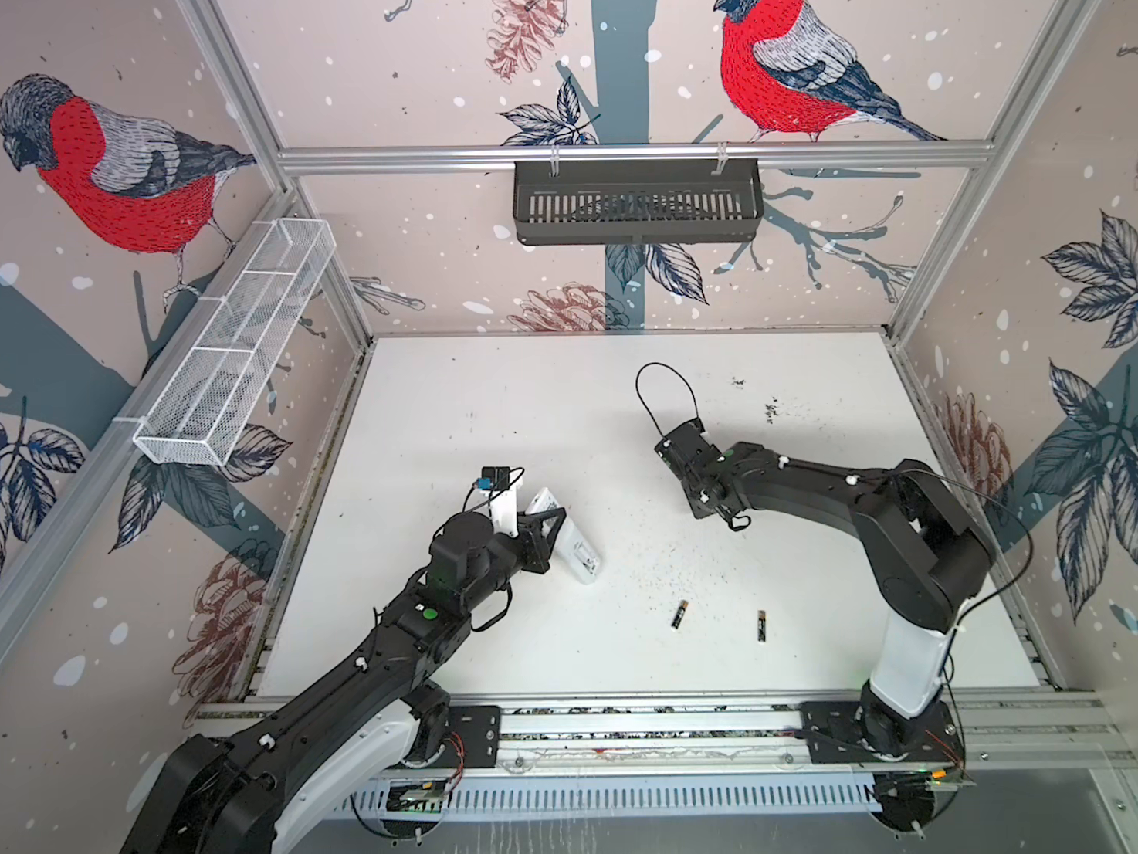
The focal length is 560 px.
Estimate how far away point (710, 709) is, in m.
0.778
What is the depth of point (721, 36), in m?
0.854
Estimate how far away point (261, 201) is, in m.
0.970
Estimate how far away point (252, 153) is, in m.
0.936
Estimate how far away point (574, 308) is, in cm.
125.6
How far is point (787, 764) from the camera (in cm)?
72.6
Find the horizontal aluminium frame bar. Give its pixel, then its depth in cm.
(546, 154), 93.5 cm
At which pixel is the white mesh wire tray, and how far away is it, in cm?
(240, 336), 81.8 cm
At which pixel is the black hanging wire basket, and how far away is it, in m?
(560, 203), 0.979 m
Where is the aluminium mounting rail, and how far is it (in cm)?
(661, 733), 75.9 cm
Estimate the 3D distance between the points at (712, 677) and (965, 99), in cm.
98.5
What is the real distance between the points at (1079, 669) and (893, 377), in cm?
56.4
